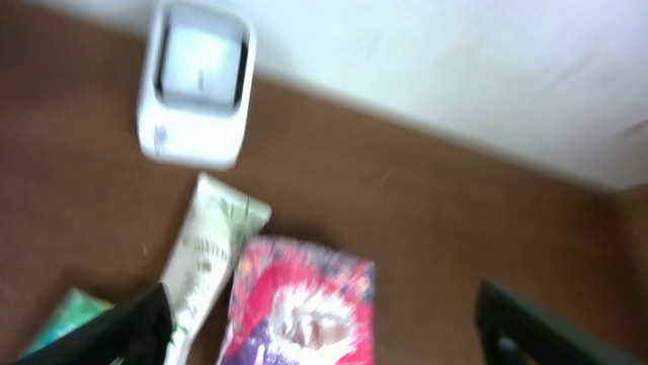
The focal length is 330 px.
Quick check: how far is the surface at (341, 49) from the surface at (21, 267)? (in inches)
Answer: 14.1 inches
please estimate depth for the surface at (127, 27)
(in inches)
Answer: 14.0 inches
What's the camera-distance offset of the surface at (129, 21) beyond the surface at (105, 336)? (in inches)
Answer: 11.2 inches
